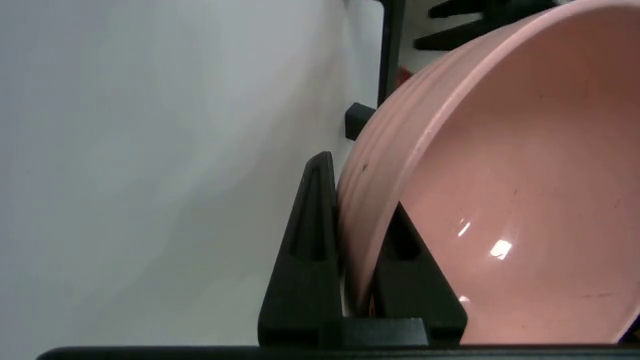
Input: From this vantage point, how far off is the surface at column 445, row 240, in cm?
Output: Roughly 16.5 centimeters.
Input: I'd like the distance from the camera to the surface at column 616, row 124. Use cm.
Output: Estimated at 13.6 centimeters.
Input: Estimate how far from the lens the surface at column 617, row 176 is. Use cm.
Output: The camera is 14.7 centimeters from the surface at column 617, row 176.
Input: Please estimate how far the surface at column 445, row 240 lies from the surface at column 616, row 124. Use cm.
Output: 8.8 centimeters or so.
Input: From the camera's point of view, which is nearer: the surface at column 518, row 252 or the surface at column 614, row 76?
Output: The surface at column 614, row 76, it seems.
